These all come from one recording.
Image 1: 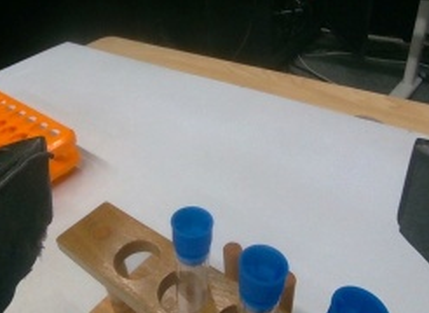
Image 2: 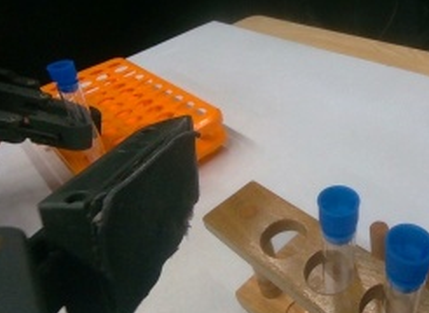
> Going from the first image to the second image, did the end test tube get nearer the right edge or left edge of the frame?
Right edge
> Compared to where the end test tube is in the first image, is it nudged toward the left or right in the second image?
Right
